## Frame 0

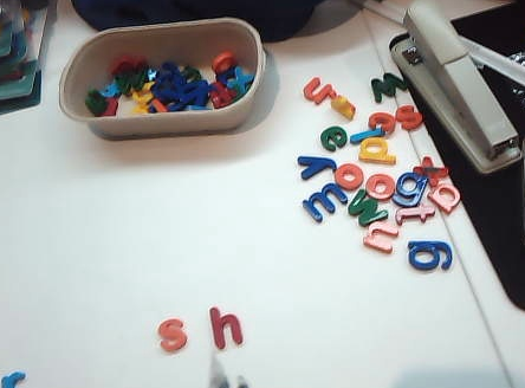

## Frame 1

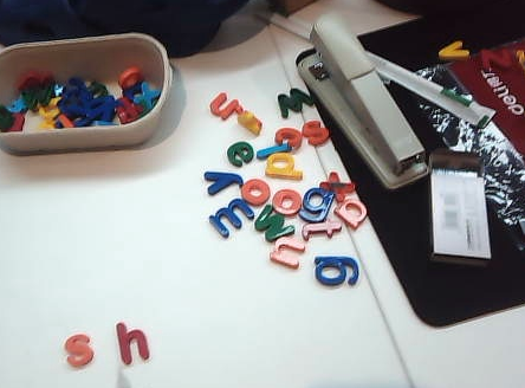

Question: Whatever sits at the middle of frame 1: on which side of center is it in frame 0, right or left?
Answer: Right

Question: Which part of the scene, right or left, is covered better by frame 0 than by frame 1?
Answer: Left

